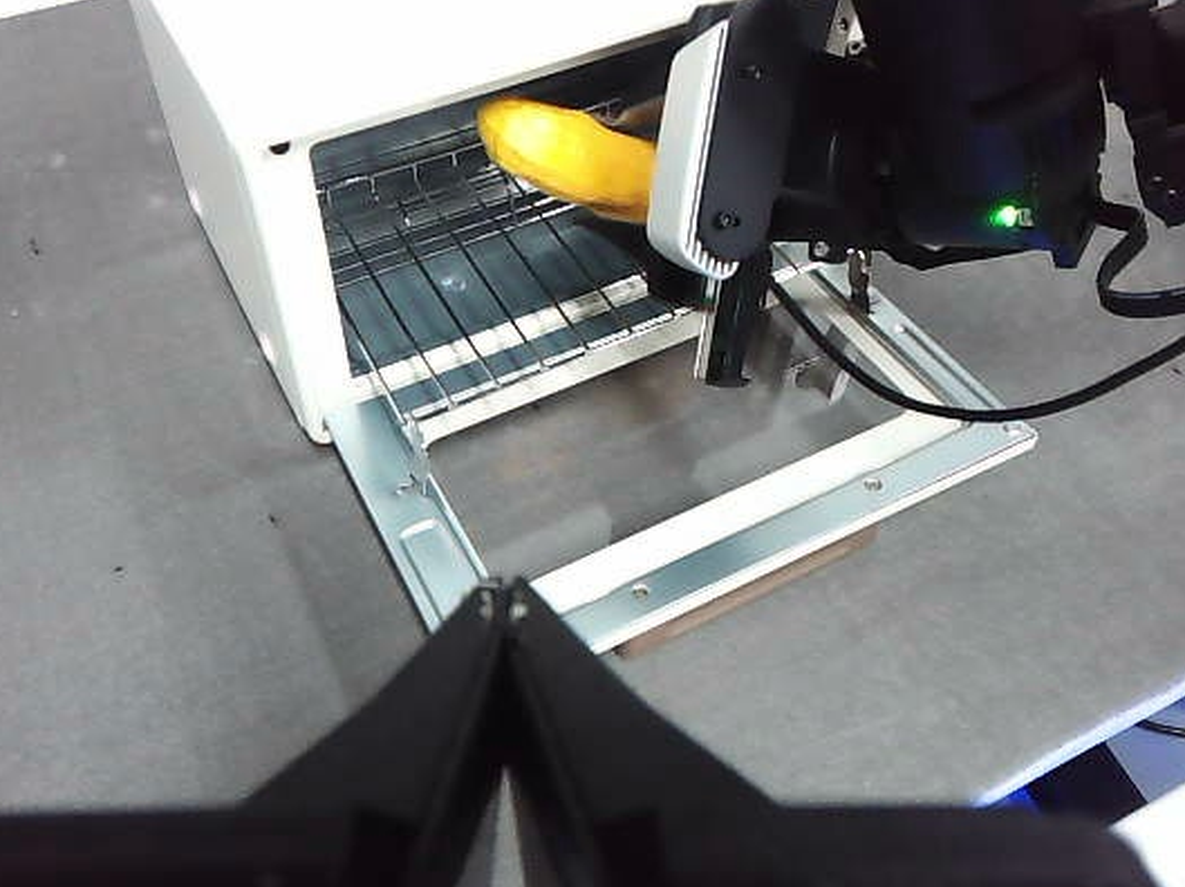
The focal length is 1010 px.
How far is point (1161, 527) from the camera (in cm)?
48.1
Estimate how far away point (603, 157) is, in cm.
37.0
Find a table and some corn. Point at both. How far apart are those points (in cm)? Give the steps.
Table: at (36, 428), depth ≈ 52.6 cm
Corn: at (567, 148), depth ≈ 37.1 cm
Difference in the image plane ≈ 28.4 cm
Depth difference = 52.6 − 37.1 = 15.5 cm
Distance = √(difference in the image plane² + depth difference²) = √(28.4² + 15.5²) = 32.4 cm
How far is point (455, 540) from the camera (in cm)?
44.0
